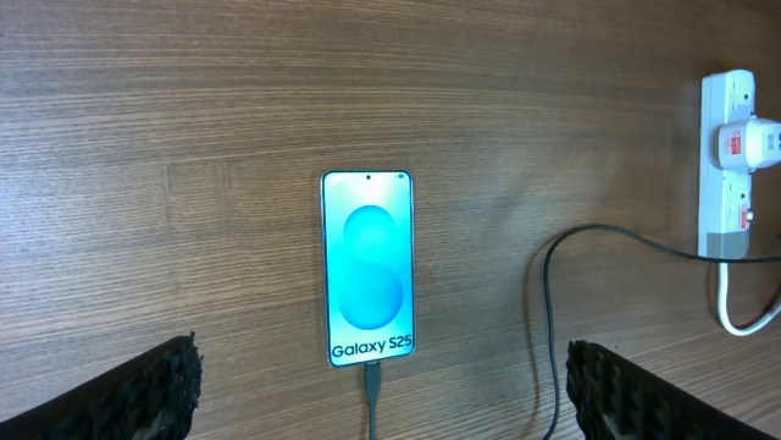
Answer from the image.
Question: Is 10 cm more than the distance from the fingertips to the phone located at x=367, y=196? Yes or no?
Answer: No

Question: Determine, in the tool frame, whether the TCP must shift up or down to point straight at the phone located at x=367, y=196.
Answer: Down

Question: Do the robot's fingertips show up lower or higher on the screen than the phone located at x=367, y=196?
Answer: Lower

